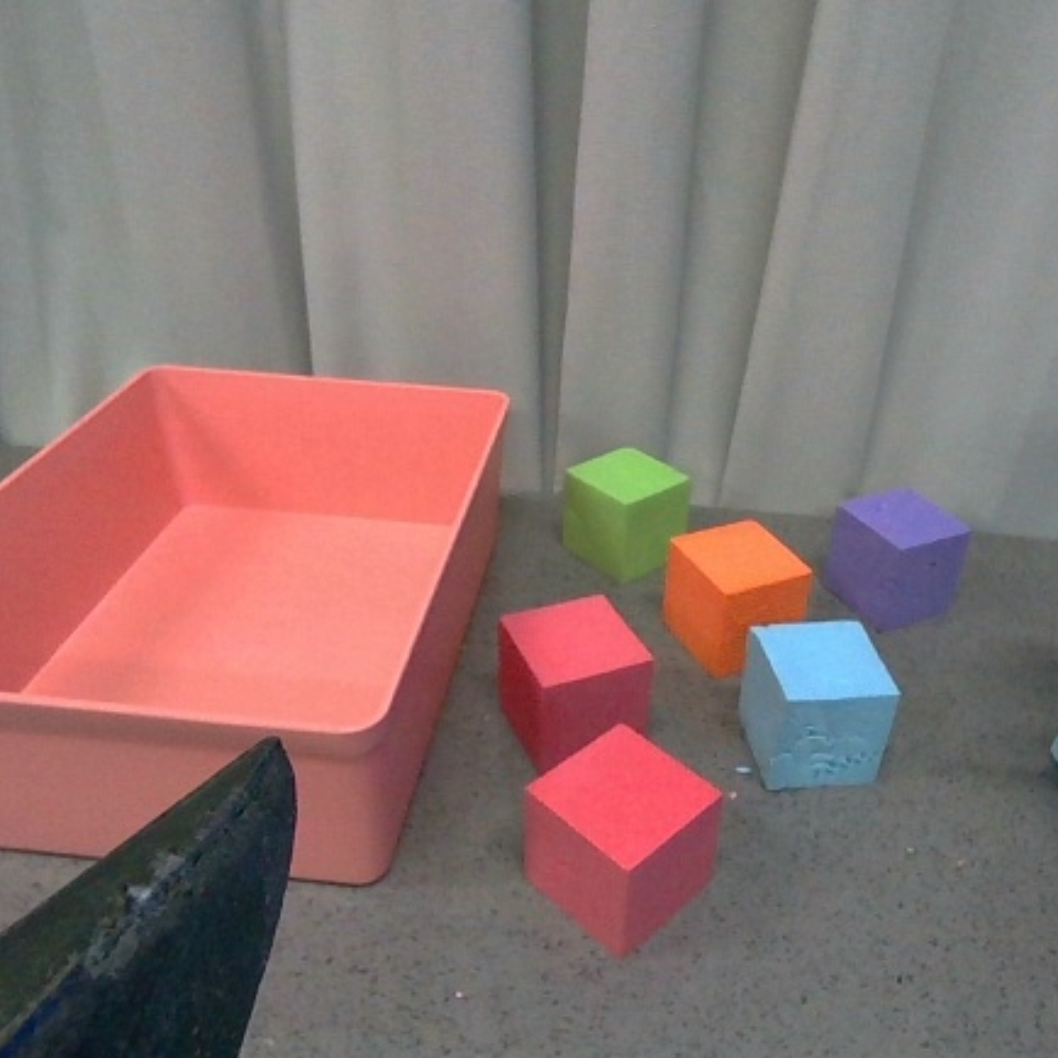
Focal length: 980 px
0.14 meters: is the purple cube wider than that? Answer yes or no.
no
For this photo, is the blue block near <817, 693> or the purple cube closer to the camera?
the blue block
